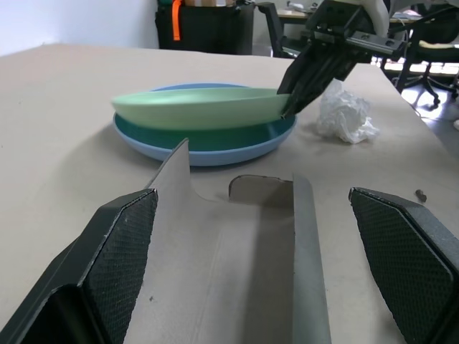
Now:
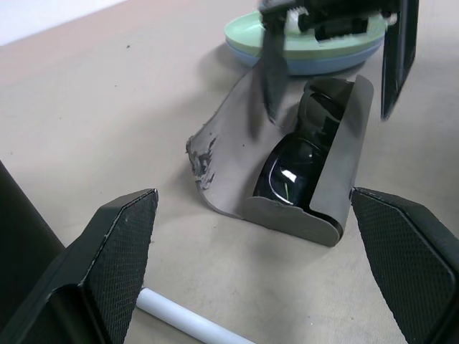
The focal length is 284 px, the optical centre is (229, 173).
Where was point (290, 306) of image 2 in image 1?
out of view
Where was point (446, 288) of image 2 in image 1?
on the gripper
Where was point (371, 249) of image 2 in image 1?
on the gripper
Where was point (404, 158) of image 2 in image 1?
[358, 276]
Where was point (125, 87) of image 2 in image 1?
out of view
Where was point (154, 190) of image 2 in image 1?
on the gripper
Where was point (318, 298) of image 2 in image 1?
out of view
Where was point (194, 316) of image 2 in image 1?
out of view
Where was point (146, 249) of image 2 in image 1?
on the gripper
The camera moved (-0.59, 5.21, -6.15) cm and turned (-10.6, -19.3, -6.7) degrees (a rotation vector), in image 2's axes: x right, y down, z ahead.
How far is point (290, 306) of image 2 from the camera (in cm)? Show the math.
In image 1: out of view, so can't triangulate
Depth ≈ 13.5 cm
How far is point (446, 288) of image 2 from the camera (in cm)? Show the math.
In image 1: it moves with the camera, so can't triangulate
Depth ≈ 5.8 cm
